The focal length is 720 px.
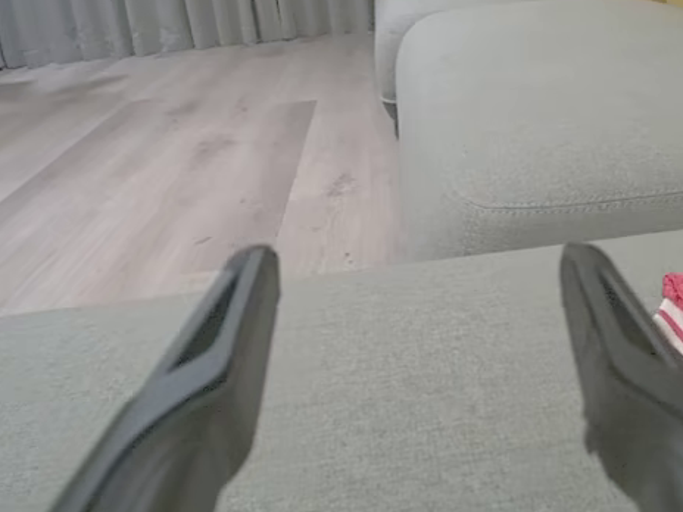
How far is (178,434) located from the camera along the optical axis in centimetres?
7.6

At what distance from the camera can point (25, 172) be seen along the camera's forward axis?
200.5 centimetres

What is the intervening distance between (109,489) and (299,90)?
2.51 meters

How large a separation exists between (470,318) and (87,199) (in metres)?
1.57

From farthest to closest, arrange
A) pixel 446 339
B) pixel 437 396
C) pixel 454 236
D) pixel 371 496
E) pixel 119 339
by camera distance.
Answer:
1. pixel 454 236
2. pixel 119 339
3. pixel 446 339
4. pixel 437 396
5. pixel 371 496

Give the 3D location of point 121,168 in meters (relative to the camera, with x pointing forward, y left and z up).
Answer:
(1.946, 0.576, 0.234)

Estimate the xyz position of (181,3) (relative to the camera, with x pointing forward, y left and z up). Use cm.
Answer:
(355.8, 78.5, 125.1)

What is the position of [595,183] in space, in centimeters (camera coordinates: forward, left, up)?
(57.9, -21.2, 6.1)

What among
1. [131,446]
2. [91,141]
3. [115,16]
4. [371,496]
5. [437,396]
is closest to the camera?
[131,446]

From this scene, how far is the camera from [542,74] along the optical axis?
0.83 m

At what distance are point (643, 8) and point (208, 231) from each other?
94.0cm

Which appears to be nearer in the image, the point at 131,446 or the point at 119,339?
the point at 131,446

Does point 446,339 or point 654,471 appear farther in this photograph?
point 446,339

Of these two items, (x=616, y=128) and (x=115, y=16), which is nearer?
(x=616, y=128)

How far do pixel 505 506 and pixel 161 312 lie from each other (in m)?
0.26

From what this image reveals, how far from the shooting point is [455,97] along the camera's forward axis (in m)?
0.85

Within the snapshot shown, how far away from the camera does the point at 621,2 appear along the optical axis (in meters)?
1.28

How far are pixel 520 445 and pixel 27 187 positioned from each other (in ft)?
6.15

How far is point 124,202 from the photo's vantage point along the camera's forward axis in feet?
5.60

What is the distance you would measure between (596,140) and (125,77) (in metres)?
2.85

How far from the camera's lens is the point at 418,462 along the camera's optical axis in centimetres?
26.1

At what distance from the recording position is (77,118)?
251.7 cm

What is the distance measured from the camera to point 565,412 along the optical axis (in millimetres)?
270
